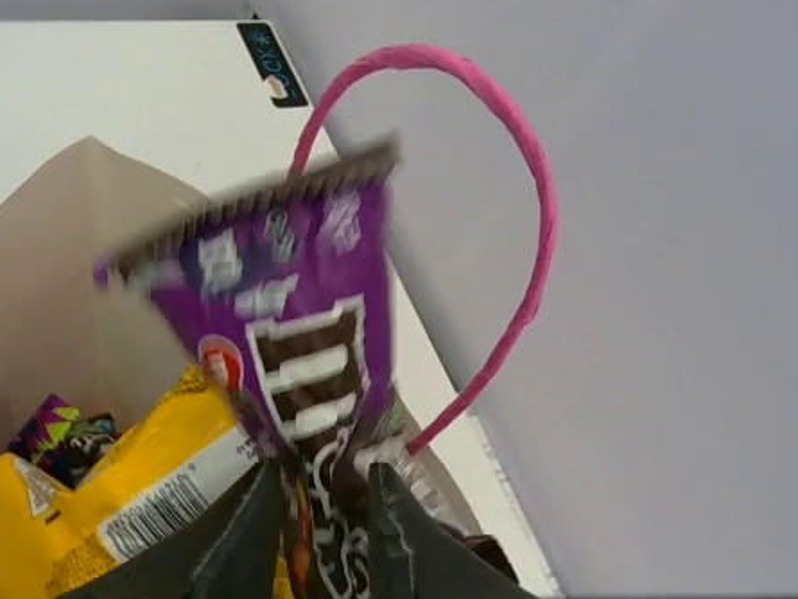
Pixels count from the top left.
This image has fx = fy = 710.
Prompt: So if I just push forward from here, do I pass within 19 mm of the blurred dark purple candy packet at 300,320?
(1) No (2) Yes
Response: (1) No

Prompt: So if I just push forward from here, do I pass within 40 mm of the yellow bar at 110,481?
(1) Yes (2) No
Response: (2) No

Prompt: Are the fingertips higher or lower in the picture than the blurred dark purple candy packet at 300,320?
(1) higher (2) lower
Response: (2) lower

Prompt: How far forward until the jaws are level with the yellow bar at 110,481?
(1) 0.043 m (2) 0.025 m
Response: (2) 0.025 m

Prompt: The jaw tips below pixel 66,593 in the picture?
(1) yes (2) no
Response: (2) no

